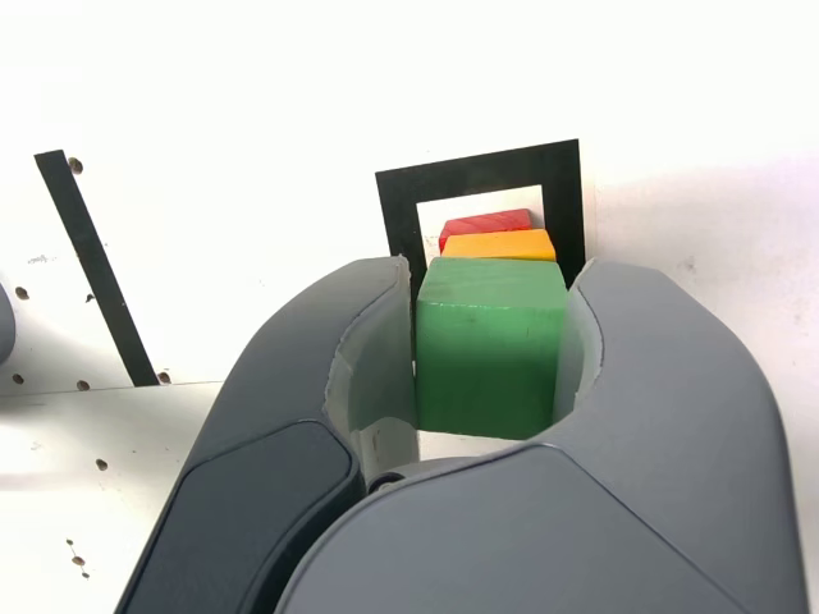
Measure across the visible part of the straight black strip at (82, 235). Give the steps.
True size: about 14.8 cm
Opposite edges: (47, 153), (147, 384)
Size in pixels = sqrt((147 - 47)^2 + (384 - 153)^2) = 252 px
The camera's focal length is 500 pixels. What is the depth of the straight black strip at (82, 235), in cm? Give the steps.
Distance = focal length * true size / size in pixels = 500 * 14.8 / 252 = 29.4 cm
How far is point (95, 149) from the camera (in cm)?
26.9
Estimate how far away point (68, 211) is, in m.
0.29
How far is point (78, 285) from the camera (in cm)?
30.5
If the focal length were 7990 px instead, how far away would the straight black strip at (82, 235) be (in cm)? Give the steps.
Distance = focal length * true size / size in pixels = 7990 * 14.8 / 252 = 469.3 cm
